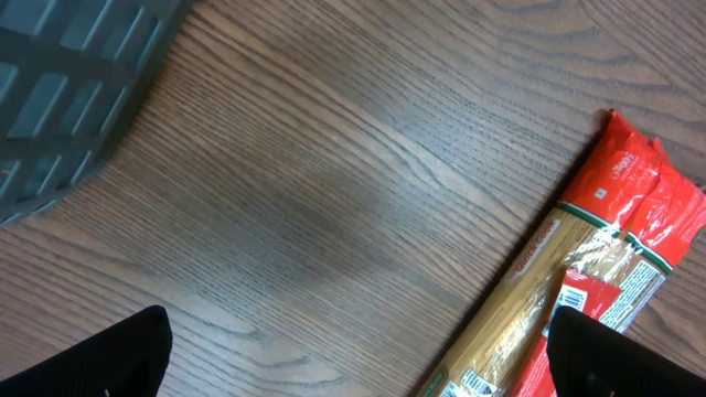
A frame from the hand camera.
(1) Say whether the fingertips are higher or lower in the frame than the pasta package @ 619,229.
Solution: lower
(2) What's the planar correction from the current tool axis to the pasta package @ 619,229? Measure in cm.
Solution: right by 15.6 and down by 3.6
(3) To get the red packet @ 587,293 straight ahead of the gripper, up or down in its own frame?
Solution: down
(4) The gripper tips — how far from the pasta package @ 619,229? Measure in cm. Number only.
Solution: 19.4
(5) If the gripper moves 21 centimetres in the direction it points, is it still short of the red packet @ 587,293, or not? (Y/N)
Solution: N
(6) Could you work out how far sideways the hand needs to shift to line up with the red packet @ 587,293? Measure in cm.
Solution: right by 13.6
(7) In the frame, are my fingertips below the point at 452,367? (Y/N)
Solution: N
